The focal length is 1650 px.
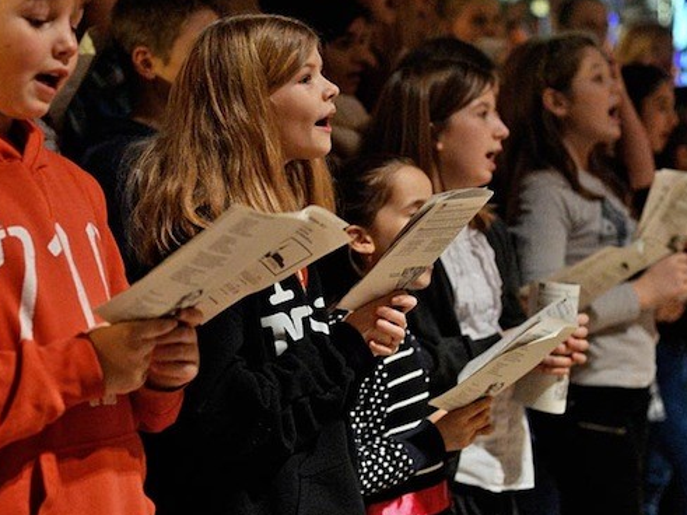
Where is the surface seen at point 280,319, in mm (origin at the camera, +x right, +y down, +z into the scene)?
(-97, 96, 2560)

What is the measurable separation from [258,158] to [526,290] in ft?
4.45

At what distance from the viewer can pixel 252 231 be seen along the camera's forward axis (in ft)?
5.99

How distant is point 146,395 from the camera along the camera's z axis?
6.67ft

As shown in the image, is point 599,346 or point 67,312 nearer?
point 67,312

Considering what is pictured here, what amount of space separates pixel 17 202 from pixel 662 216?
2.20 metres

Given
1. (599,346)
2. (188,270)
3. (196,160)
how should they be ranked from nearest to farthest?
(188,270) → (196,160) → (599,346)

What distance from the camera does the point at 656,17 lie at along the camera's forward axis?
9853mm

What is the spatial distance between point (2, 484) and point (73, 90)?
5.97 ft

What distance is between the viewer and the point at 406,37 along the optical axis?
6175mm

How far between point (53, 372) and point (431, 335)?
5.06 ft

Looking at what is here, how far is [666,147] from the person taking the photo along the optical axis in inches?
202

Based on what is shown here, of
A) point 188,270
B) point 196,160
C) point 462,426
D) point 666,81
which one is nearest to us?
point 188,270

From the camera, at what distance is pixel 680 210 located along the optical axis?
3.87 metres

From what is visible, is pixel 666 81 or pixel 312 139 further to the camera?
pixel 666 81

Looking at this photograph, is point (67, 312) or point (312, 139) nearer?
point (67, 312)

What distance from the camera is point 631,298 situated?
401 cm

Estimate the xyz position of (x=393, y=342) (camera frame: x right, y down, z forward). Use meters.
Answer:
(0.08, 0.14, 2.67)

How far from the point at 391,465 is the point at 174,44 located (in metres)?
0.95

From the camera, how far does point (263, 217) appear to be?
181 centimetres

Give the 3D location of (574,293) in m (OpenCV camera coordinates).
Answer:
(0.45, 0.07, 3.27)

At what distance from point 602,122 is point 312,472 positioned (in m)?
1.87

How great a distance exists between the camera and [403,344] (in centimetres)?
310
